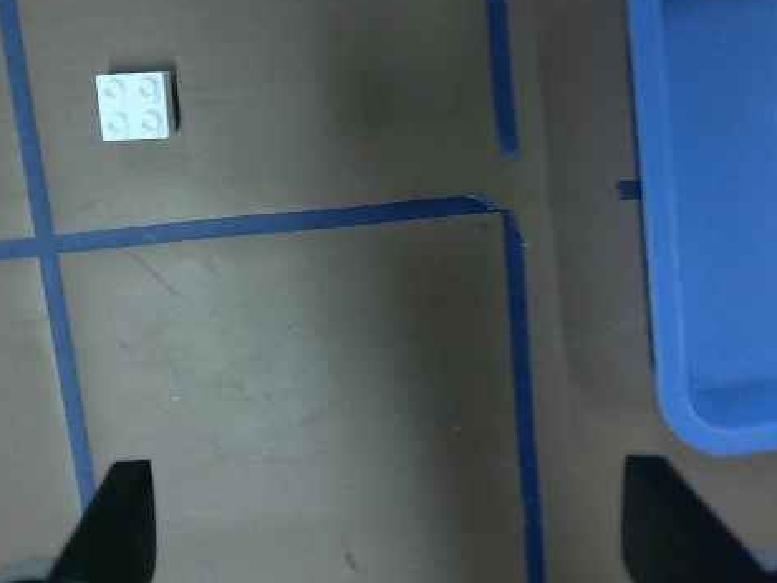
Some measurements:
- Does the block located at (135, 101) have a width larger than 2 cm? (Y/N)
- Y
